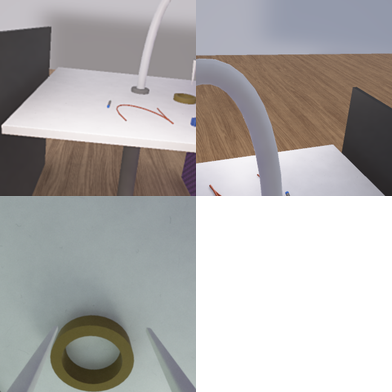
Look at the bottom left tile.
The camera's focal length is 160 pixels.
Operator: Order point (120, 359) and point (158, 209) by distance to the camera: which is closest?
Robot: Point (158, 209).
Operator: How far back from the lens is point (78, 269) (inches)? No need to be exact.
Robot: 7 in.
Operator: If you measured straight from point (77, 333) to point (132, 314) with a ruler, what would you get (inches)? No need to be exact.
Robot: 3 in.
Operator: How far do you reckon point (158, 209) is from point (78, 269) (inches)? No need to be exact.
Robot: 4 in.
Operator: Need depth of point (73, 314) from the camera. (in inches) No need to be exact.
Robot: 8 in.
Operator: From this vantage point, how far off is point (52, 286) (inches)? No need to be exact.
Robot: 8 in.
